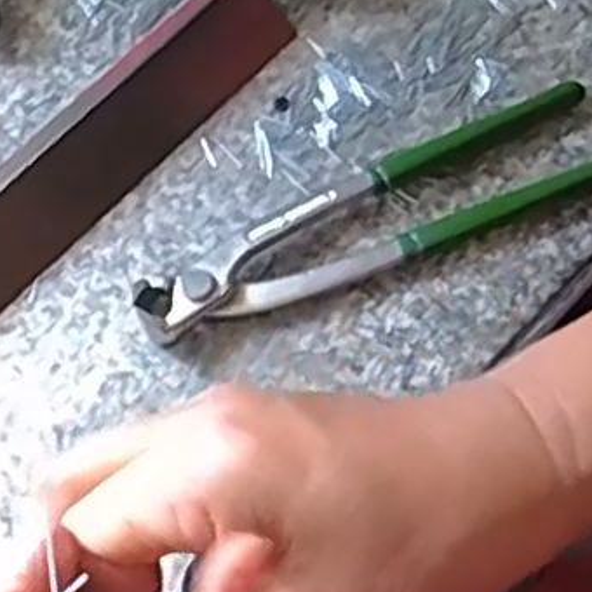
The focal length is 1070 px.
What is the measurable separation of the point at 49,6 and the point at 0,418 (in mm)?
193

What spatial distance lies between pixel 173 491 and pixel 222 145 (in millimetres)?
236

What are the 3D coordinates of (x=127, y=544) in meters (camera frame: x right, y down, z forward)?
(-0.037, 0.055, 0.248)

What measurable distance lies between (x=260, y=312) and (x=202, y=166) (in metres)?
0.07

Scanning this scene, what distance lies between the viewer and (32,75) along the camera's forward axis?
477 mm

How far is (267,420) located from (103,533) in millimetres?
44

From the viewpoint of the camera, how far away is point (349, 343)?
1.352 feet

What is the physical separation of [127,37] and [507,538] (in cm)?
31.3

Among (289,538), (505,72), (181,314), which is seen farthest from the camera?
(505,72)

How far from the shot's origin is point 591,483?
257 mm

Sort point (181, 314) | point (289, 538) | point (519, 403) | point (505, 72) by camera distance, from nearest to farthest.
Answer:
point (289, 538), point (519, 403), point (181, 314), point (505, 72)

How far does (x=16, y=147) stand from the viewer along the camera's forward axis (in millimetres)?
465

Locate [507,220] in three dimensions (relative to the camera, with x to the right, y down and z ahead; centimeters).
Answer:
(8.5, -3.0, 42.5)

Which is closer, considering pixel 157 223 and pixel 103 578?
pixel 103 578

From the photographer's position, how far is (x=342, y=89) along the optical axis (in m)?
0.46

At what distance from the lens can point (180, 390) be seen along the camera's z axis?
0.41m

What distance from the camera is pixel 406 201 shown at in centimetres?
43.2

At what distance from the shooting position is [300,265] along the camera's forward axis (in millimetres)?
429

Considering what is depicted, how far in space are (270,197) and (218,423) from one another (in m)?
0.20

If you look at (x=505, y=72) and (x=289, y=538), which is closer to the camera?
(x=289, y=538)

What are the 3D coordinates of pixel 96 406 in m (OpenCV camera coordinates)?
(-0.075, 0.041, 0.415)

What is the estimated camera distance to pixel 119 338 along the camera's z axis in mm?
423
